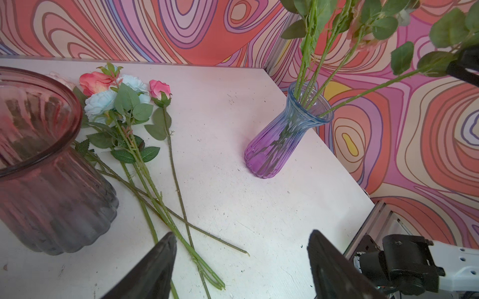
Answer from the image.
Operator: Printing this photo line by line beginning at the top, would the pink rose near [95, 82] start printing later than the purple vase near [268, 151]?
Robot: No
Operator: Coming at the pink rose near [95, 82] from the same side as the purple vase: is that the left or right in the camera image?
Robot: Right
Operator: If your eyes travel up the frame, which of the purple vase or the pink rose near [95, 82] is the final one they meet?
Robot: The pink rose
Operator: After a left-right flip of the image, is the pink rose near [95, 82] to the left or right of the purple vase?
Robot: Right
